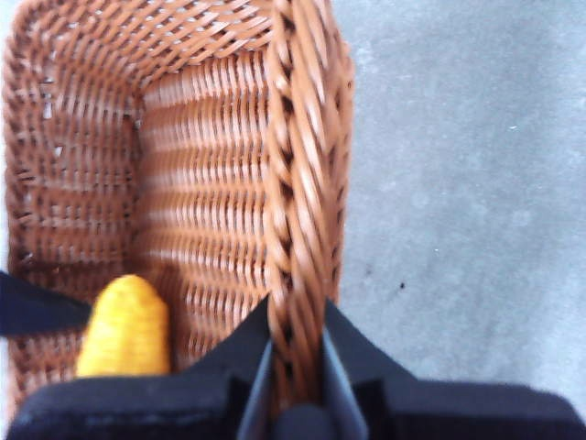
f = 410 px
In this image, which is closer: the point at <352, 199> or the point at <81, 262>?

In the depth comparison of the point at <352, 199> and the point at <81, 262>, the closer one is the point at <81, 262>.

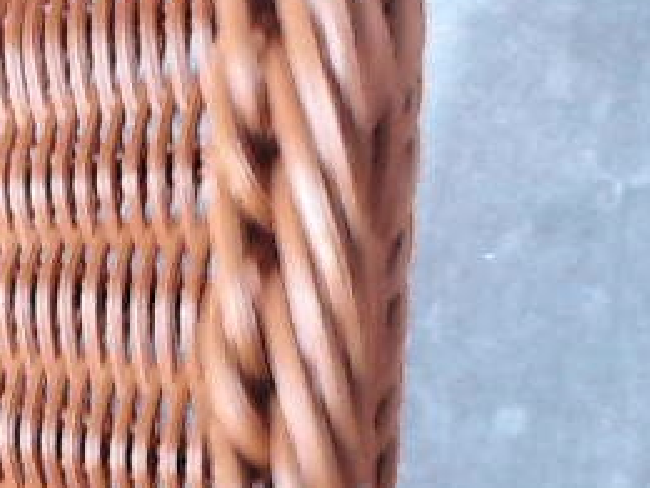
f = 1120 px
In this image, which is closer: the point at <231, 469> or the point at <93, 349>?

In the depth comparison of the point at <231, 469> and the point at <93, 349>, the closer one is the point at <231, 469>.

